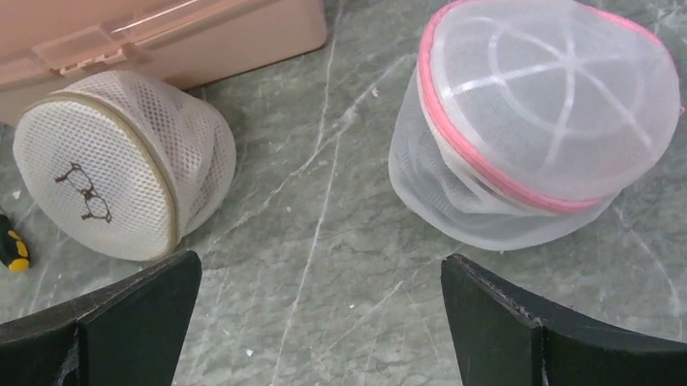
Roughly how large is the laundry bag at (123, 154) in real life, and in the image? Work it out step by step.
Real size ≈ 16.6 cm
Edge pixels: (82, 243), (158, 81)
Size in the image = sqrt((158 - 82)^2 + (243 - 81)^2) = 179 px
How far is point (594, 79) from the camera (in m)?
0.232
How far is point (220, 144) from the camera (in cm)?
40.3
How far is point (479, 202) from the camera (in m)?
0.233
